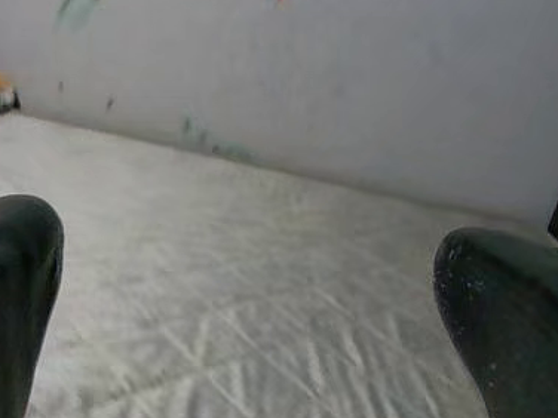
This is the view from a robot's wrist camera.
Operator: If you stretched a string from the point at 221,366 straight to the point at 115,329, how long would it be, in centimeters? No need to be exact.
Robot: 14
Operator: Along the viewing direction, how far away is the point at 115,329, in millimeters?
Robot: 723
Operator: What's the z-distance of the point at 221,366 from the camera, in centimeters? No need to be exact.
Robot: 72
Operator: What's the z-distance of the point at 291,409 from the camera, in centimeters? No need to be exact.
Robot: 68
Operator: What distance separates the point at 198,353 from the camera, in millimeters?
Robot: 725
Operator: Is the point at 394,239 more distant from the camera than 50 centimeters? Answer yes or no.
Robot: Yes
